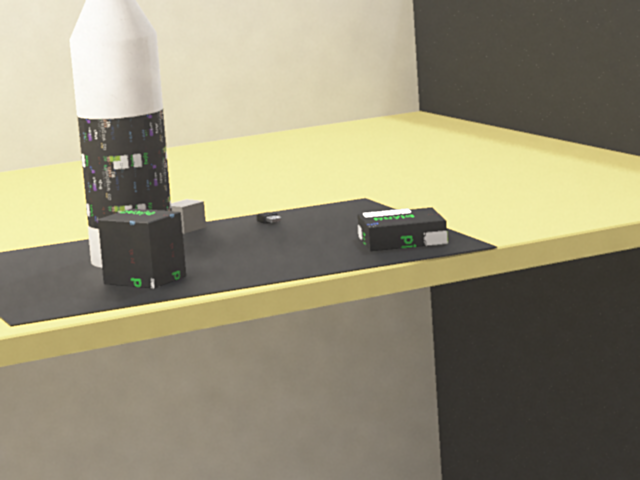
proximity winner the surface at (65, 159) vs the box at (402, 228) = The box at (402, 228).
proximity winner the surface at (126, 275) vs the surface at (168, 339) = The surface at (126, 275).
proximity winner the block at (191, 214) vs the surface at (602, 379) = The block at (191, 214).
